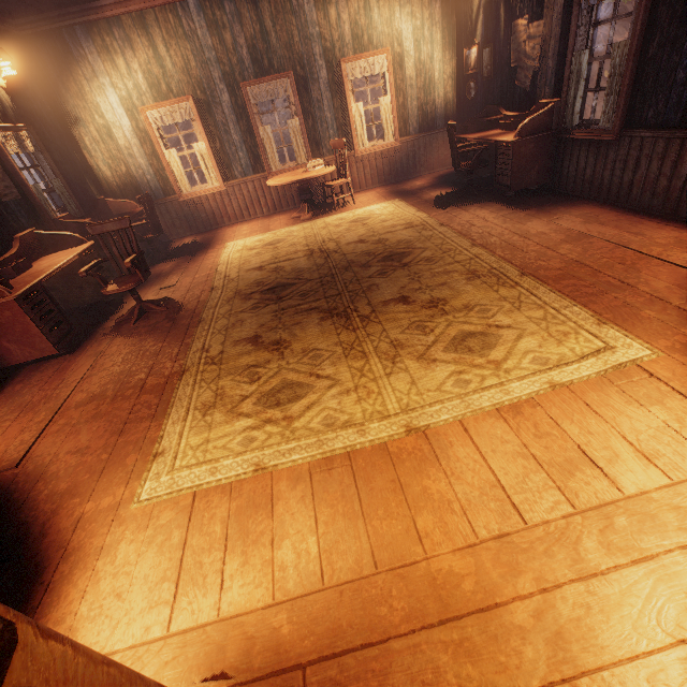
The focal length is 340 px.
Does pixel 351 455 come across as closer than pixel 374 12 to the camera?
Yes

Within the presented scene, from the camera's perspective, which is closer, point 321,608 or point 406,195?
point 321,608

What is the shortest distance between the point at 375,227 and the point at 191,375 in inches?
148

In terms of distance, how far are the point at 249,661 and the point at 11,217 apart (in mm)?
6099

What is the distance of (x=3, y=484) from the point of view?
8.30 feet

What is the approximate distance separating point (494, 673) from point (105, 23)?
9.48m

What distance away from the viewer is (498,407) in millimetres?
2199

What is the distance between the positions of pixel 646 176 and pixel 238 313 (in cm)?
498

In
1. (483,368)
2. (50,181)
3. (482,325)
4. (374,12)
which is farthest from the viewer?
(374,12)

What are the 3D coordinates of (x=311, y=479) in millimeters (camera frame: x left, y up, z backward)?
(189, -808, -2045)

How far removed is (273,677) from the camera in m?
1.35

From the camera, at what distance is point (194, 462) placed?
2.29 metres

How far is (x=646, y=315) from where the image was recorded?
2.63 m

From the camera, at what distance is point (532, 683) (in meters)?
1.20

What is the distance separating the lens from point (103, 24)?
235 inches

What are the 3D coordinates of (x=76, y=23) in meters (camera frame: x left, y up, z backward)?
(4.54, 5.45, -5.85)

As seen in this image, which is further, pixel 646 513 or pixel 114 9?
pixel 114 9

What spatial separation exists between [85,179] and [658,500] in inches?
359

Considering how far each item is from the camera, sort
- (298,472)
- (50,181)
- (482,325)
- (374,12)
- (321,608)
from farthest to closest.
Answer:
(374,12)
(50,181)
(482,325)
(298,472)
(321,608)

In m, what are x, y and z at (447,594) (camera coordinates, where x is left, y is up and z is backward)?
(-0.44, -1.06, -1.46)

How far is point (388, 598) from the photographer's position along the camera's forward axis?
149 cm

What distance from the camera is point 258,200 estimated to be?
310 inches

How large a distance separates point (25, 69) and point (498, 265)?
828 centimetres
